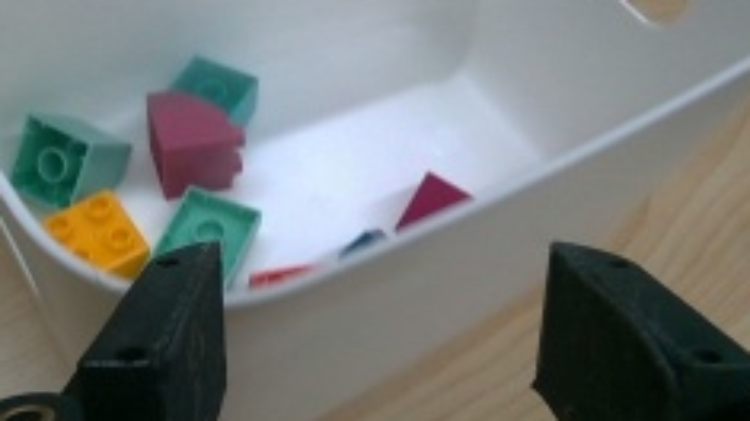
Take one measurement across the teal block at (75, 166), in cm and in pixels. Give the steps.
True size ≈ 4.0 cm
Edges: (20, 148), (120, 182)
Size in pixels = sqrt((120 - 20)^2 + (182 - 148)^2) = 106 px
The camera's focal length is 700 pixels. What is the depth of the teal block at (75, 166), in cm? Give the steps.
Depth = focal length * true size / size in pixels = 700 * 4.0 / 106 = 26.4 cm
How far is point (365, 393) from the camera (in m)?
0.269
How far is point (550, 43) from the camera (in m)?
0.317
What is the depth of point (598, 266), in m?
0.093
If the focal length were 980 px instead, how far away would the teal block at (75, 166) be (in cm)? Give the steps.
Depth = focal length * true size / size in pixels = 980 * 4.0 / 106 = 37.0 cm
